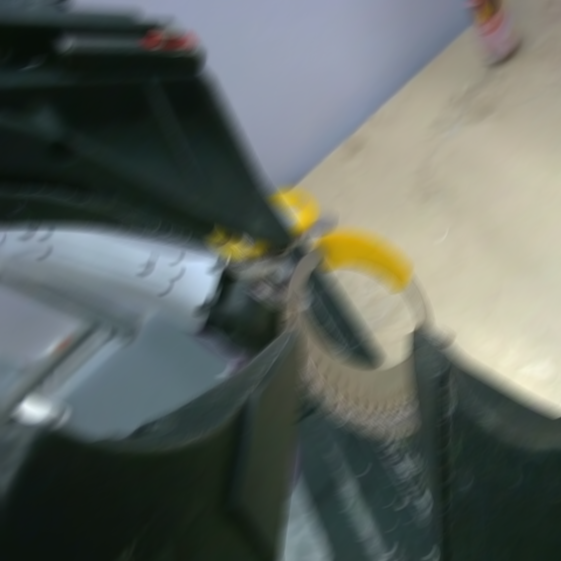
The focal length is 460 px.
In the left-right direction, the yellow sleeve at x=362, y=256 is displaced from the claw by 0.3 inches to the right.
